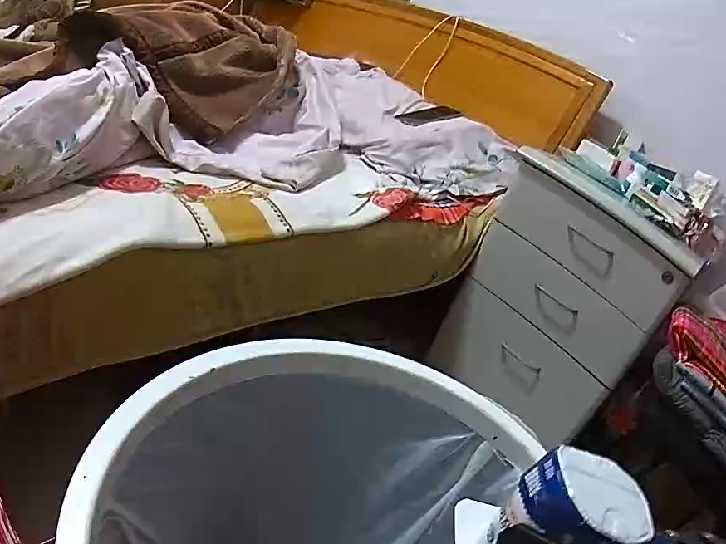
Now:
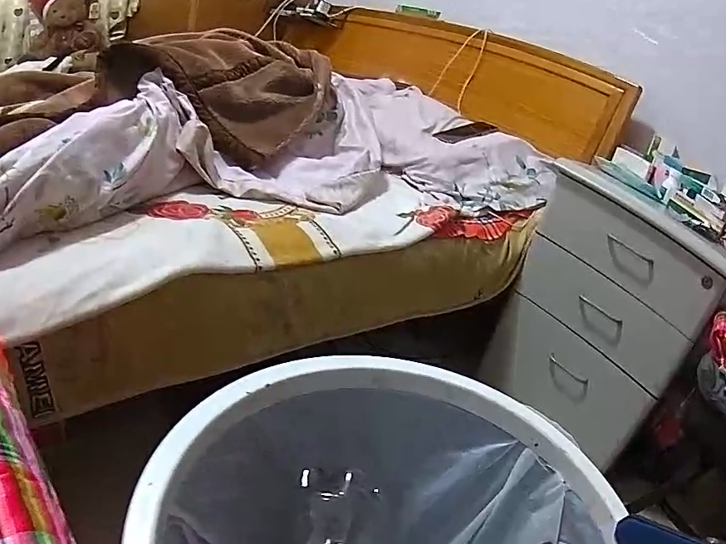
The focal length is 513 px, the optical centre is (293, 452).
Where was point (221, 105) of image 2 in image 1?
[181, 77]
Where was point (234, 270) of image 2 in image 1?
[184, 246]
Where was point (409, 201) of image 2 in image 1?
[367, 181]
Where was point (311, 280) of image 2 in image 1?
[262, 258]
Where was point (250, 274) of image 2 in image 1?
[200, 250]
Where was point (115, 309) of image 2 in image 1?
[59, 284]
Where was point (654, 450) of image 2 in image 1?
[604, 441]
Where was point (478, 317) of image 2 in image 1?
[431, 301]
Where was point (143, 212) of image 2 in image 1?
[93, 184]
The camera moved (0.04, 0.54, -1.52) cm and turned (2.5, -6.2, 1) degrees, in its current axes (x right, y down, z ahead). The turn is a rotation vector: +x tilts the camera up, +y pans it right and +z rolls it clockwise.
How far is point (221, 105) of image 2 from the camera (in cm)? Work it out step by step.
In image 1: (181, 77)
Lens distortion: too large to triangulate
Depth ≈ 73.9 cm
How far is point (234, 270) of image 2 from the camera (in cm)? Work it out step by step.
In image 1: (184, 246)
Lens distortion: too large to triangulate
Depth ≈ 60.0 cm
